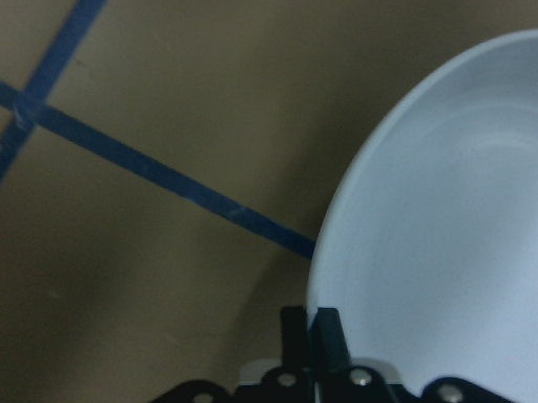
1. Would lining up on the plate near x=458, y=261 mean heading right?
Yep
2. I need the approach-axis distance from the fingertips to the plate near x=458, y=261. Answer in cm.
5.5
